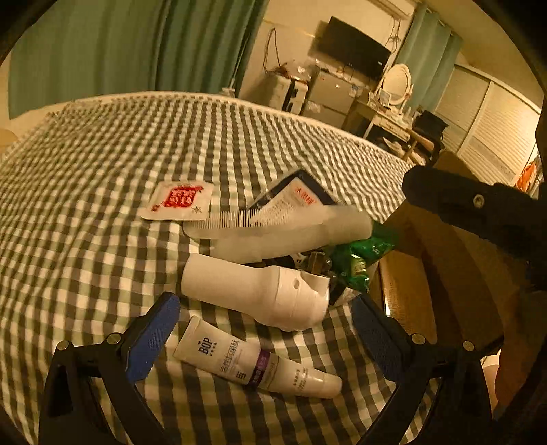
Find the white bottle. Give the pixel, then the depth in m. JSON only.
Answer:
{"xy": [260, 291], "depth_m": 0.128}

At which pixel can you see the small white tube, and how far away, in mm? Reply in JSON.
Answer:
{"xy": [253, 359], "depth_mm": 118}

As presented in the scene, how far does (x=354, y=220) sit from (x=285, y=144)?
23.5cm

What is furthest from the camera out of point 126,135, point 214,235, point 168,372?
point 126,135

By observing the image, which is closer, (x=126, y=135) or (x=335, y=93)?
(x=126, y=135)

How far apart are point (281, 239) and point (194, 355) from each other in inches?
4.12

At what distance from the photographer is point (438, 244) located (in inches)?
6.86

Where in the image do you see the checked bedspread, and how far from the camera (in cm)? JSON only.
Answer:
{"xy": [103, 154], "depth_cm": 20.8}

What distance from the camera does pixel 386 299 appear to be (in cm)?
15.6

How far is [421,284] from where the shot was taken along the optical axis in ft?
0.563

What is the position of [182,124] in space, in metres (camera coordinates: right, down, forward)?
(-0.136, -0.182, 0.295)

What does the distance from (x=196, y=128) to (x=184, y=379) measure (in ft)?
1.072

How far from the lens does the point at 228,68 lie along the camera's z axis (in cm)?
146.8

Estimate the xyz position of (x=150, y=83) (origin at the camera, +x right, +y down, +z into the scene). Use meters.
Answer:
(-1.068, -1.407, 1.361)

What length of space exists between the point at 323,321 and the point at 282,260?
6.2 cm

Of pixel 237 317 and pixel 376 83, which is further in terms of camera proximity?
pixel 376 83

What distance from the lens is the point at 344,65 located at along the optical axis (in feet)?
4.634

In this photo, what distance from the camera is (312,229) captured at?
16.0cm

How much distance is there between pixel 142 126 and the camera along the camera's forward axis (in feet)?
0.878

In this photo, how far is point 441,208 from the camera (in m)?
0.062
